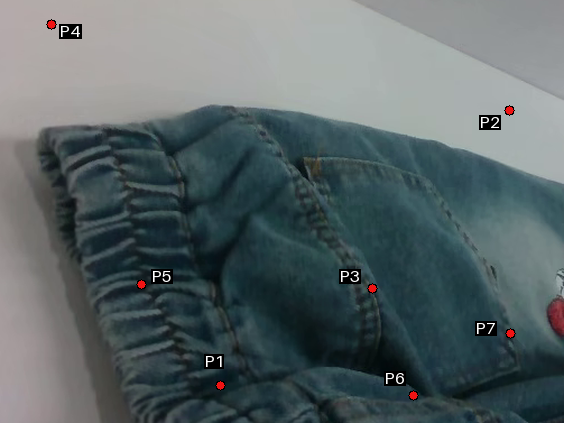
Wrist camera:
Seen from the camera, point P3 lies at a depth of 28 centimetres.
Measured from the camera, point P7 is 38 centimetres away.
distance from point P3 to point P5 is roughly 10 centimetres
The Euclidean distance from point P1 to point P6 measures 8 centimetres.
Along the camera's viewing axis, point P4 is 29 centimetres out.
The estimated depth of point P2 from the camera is 58 centimetres.
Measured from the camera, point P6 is 26 centimetres away.
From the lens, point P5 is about 23 centimetres away.
